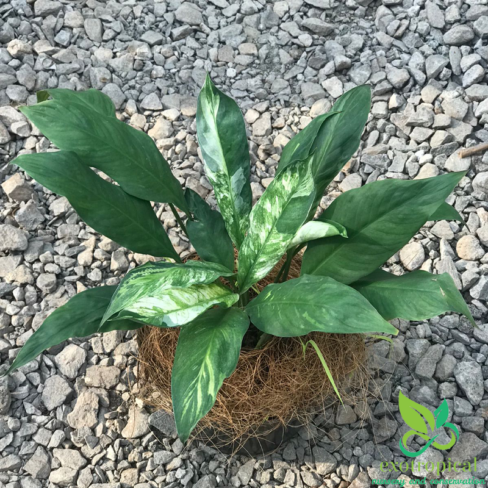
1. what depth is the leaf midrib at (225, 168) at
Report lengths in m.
0.789 meters.
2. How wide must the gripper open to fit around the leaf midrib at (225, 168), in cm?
0.3 centimeters.
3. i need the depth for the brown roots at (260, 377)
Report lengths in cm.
78.6 centimeters.
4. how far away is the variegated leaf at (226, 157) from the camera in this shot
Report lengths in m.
0.787 meters.
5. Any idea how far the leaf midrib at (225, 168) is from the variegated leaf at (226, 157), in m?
0.010 meters.
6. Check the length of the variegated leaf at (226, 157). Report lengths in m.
0.163 meters.
